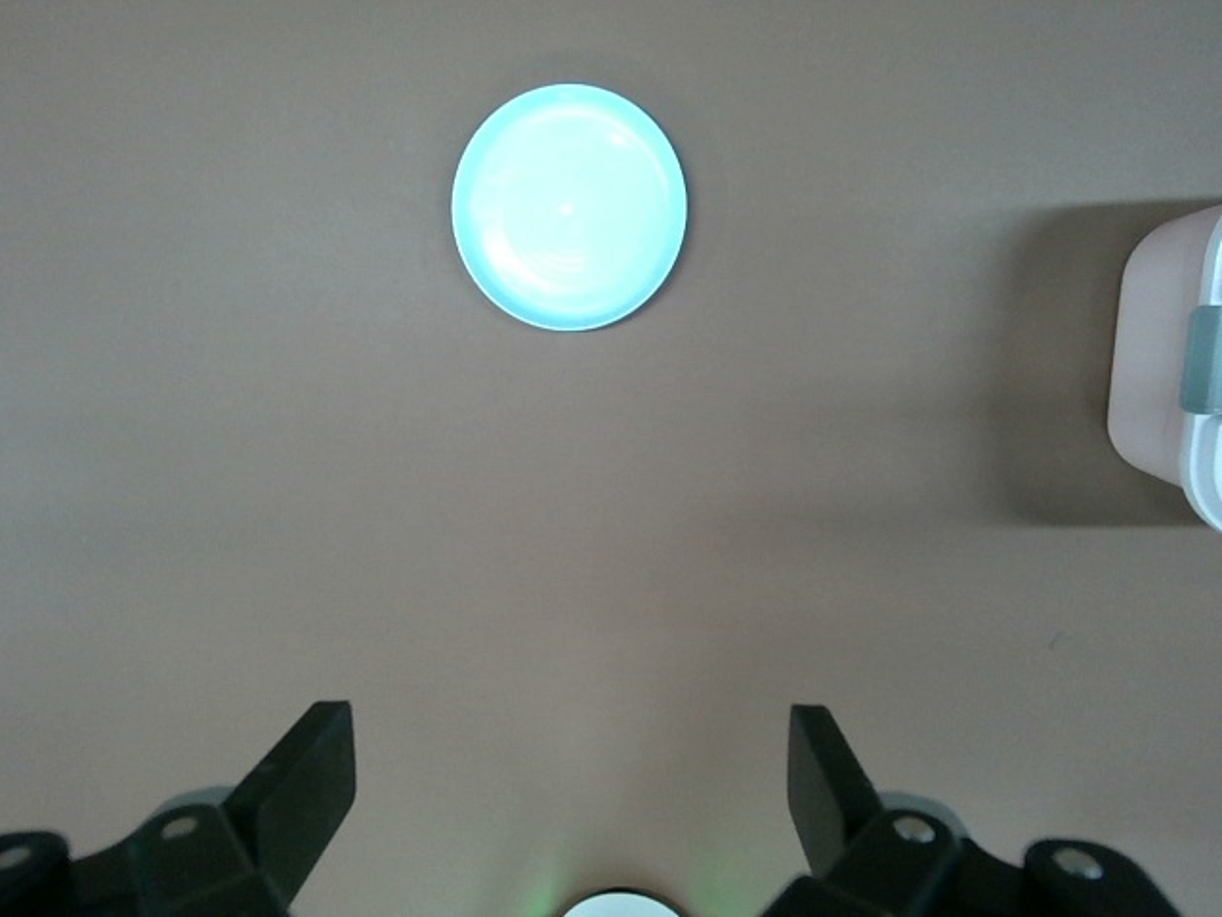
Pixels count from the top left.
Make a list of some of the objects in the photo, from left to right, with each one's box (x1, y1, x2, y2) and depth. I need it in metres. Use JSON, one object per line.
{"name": "light blue plate", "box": [453, 84, 687, 331], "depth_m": 0.590}
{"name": "white plastic container", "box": [1107, 206, 1222, 531], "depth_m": 0.502}

